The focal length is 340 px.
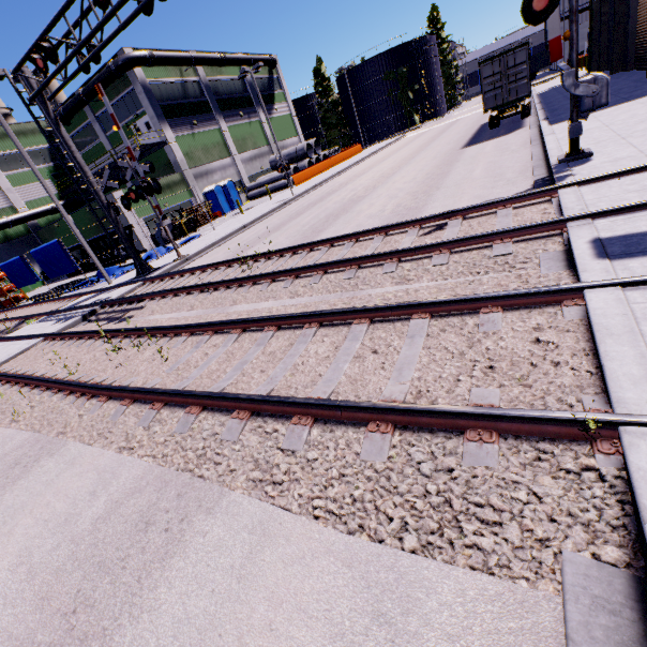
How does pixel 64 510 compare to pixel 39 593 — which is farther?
pixel 64 510

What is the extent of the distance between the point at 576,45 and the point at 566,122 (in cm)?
730

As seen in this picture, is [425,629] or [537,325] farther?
[537,325]

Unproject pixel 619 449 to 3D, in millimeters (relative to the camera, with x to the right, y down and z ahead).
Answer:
(2060, 878, 2405)

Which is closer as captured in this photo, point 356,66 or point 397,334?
point 397,334

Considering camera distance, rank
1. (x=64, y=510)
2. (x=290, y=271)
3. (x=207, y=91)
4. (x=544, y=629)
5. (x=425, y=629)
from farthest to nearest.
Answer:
1. (x=207, y=91)
2. (x=290, y=271)
3. (x=64, y=510)
4. (x=425, y=629)
5. (x=544, y=629)

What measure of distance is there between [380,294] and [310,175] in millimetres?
33081

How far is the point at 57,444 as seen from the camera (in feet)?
18.4

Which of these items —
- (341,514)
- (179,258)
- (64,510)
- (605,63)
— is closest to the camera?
(341,514)

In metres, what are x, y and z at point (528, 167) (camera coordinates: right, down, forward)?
(6.36, -4.84, 10.85)

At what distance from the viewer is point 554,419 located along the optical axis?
264cm

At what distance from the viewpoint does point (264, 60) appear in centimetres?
4257

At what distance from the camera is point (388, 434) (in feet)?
10.6

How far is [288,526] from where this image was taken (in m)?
2.95

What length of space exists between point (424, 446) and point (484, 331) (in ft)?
6.11

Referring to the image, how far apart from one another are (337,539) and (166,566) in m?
1.61

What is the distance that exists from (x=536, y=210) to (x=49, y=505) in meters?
9.60

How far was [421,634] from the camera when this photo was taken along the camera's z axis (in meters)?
2.05

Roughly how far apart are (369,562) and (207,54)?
45.4 m

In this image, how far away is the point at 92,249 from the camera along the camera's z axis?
3129 cm

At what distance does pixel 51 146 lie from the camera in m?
14.5

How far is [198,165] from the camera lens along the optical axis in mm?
35265

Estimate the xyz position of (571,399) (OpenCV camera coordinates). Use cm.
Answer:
(212, 65, 296)
